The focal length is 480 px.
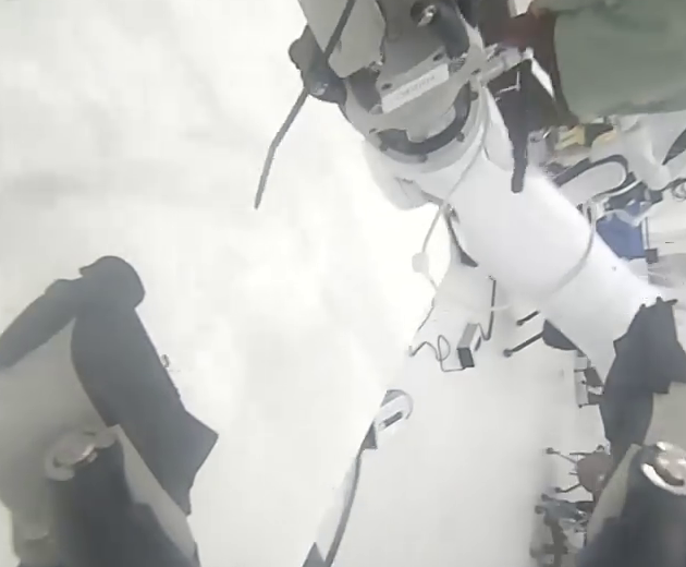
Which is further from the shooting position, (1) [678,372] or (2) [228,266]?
(2) [228,266]

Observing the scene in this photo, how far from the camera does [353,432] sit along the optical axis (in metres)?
0.47

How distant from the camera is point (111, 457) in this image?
0.08m

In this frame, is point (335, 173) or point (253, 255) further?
point (335, 173)

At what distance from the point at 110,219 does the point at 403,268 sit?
38.3cm

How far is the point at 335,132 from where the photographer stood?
517mm

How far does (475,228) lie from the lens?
13.69 inches

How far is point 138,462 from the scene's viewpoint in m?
0.08

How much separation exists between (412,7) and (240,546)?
34.2cm

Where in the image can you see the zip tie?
[269, 146]

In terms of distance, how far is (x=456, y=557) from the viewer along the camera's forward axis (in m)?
2.38

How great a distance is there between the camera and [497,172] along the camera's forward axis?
0.32m

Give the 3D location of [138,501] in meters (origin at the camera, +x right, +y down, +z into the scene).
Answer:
(-0.030, 0.033, 0.077)

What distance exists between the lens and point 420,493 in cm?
214.5

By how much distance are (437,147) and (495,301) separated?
3210mm

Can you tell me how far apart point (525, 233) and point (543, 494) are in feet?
13.96

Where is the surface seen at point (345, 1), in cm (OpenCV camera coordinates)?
(0.2, -9.1, 15.9)

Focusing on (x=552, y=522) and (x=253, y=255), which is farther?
(x=552, y=522)
